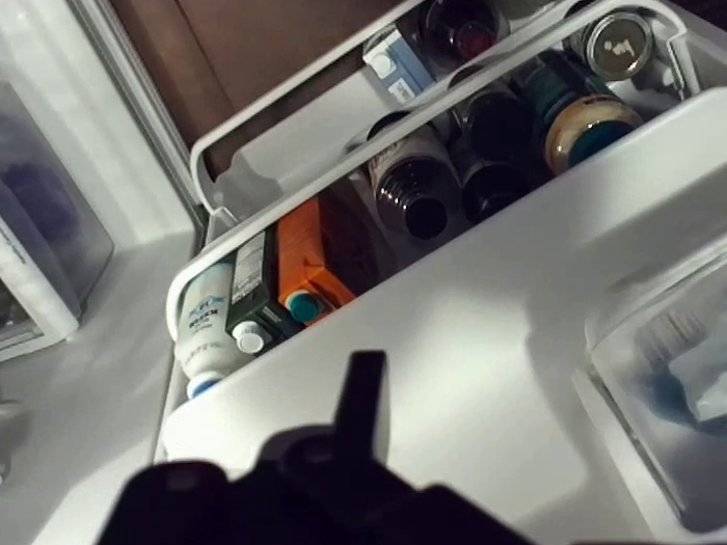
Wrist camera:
Between the spot at pixel (676, 390) and the spot at pixel (360, 73), which is further from where the shot was taken?
Answer: The spot at pixel (360, 73) is the farther one.
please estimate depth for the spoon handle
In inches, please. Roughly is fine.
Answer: I can't answer that: there isn't a spoon handle in the photo.
Looking at this photo, what's the depth of the orange carton? In inches, please. Roughly is fine.
Answer: That's 30 inches.
Check whether the camera can see a white bottle.
Answer: yep
